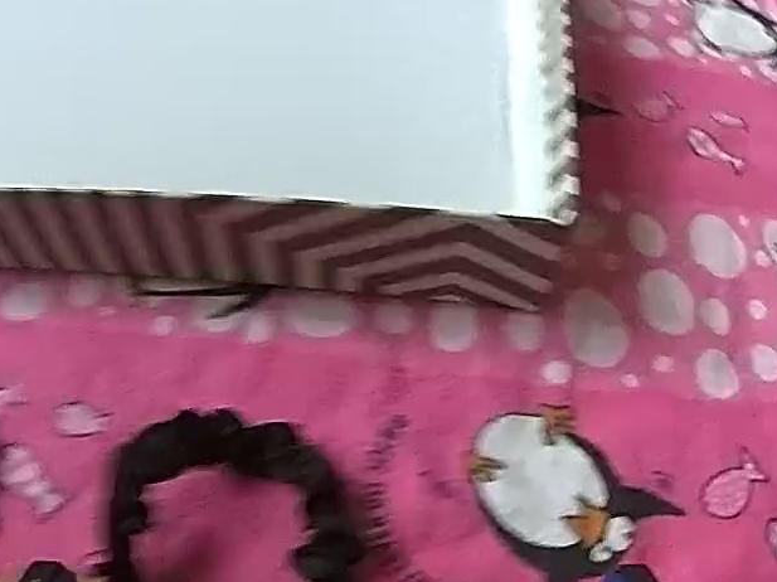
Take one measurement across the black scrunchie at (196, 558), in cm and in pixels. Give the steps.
Actual size ≈ 5.2 cm
Opposite edges: (108, 554), (356, 567)
Size in pixels = √((356 − 108)² + (567 − 554)²) = 248 px
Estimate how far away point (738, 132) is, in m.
0.233
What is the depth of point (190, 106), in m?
0.241
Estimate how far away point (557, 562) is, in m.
0.165
